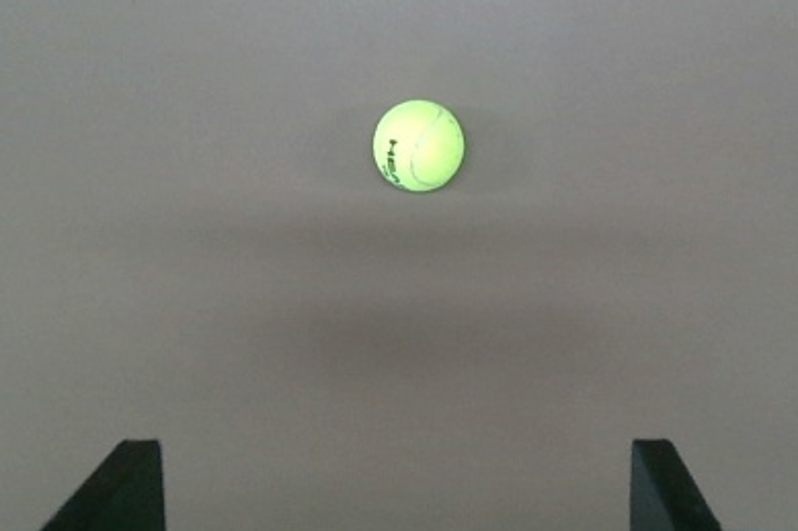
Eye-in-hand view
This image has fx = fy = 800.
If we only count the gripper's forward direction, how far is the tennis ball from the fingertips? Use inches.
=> 15.6
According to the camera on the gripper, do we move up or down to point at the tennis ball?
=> up
